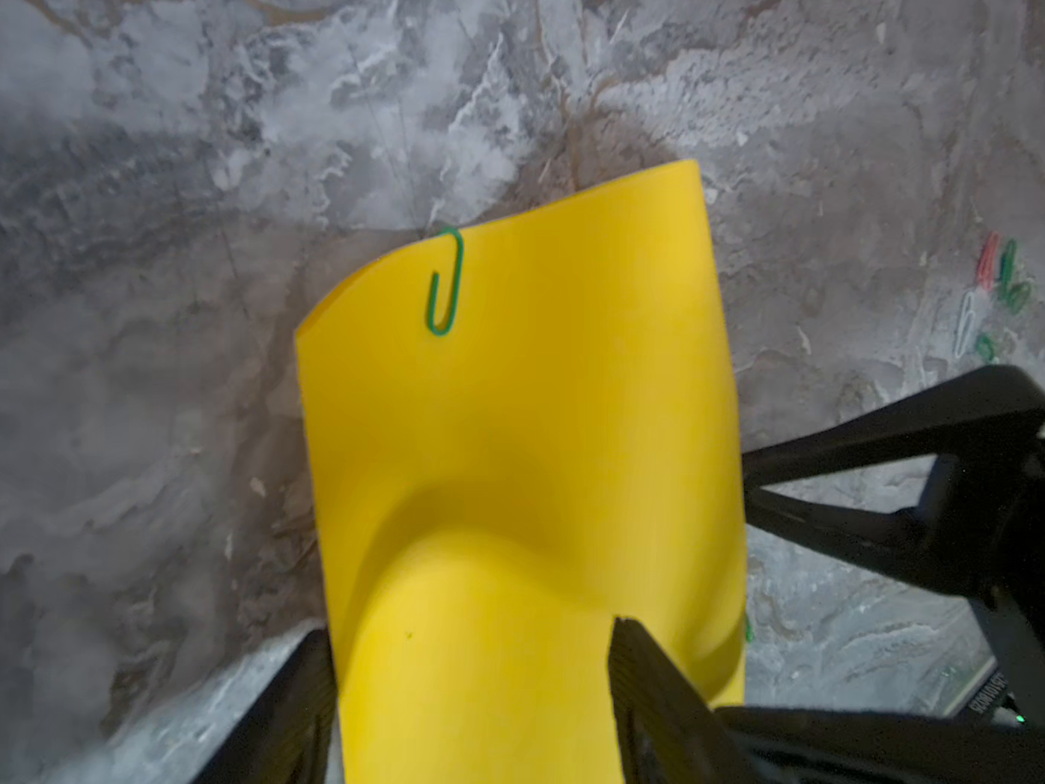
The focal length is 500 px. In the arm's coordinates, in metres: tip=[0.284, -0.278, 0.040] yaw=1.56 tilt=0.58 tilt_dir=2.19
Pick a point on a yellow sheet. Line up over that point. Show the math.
Yellow sheet: at (440, 472)
Going straight down, the gripper lands at: (438, 594)
Gap right in the image ≈ 0.002 m
Gap up in the image ≈ 0.025 m
Image right, in the arm's axes = (cos(yaw), sin(yaw)) = (cos(1.56), sin(1.56)) = (0.011, 1.000)
Image up, in the arm's axes = (-sin(yaw), cos(yaw)) = (-1.000, 0.011)
Move = gap right · image right + gap up · image up = 0.002 · (0.011, 1.000) + 0.025 · (-1.000, 0.011) = (-0.025, 0.002) m
Target = tip + move = (0.284, -0.278) + (-0.025, 0.002) = (0.259, -0.276) m
Length of the move = √((-0.025)² + 0.002²) = 0.025 m
Lined up to begin with (within 0.02 m)? 0.025 ≥ 0.02, so no
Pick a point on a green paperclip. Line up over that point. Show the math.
Green paperclip: at (436, 328)
Going straight down, the gripper lands at: (438, 594)
Gap right in the image ≈ 0.001 m
Gap up in the image ≈ 0.054 m
Image right, in the arm's axes = (cos(yaw), sin(yaw)) = (cos(1.56), sin(1.56)) = (0.011, 1.000)
Image up, in the arm's axes = (-sin(yaw), cos(yaw)) = (-1.000, 0.011)
Move = gap right · image right + gap up · image up = 0.001 · (0.011, 1.000) + 0.054 · (-1.000, 0.011) = (-0.054, 0.002) m
Target = tip + move = (0.284, -0.278) + (-0.054, 0.002) = (0.230, -0.276) m
Length of the move = √((-0.054)² + 0.002²) = 0.054 m
Lined up to begin with (within 0.02 m)? 0.054 ≥ 0.02, so no
